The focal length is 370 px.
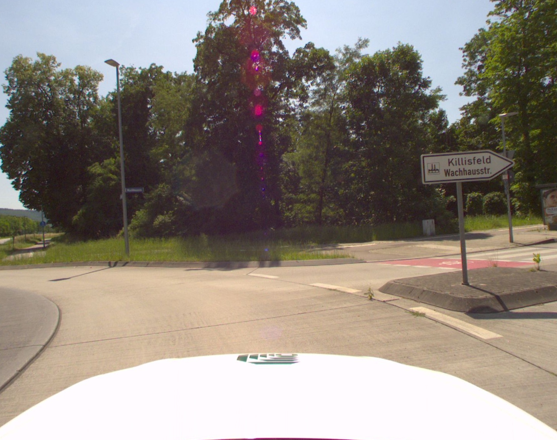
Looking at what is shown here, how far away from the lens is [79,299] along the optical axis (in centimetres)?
772

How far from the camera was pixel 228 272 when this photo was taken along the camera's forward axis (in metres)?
11.5

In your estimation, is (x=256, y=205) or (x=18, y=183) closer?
(x=256, y=205)

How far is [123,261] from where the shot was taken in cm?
1508

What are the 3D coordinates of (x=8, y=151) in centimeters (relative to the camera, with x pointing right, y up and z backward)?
(-3092, 776, -4090)

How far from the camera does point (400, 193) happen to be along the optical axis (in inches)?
912

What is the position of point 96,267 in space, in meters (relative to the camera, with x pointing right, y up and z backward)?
(-7.47, -1.89, -14.90)

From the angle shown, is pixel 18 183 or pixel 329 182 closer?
pixel 329 182

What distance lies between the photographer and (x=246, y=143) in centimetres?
2397

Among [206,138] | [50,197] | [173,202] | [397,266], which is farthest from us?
[50,197]

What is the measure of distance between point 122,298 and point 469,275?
7.04 m

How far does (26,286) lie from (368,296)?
9050 millimetres

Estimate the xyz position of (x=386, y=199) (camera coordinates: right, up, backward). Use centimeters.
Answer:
(698, 136, -2466)

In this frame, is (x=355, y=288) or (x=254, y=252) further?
(x=254, y=252)

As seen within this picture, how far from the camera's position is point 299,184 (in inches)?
1291

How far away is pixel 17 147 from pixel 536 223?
4608 cm

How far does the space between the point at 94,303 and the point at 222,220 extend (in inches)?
771

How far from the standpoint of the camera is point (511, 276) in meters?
7.08

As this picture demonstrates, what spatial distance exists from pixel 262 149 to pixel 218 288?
1615cm

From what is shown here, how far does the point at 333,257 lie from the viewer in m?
12.7

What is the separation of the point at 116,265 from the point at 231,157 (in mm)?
11699

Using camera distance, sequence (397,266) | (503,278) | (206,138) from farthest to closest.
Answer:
1. (206,138)
2. (397,266)
3. (503,278)

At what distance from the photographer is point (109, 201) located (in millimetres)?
37060
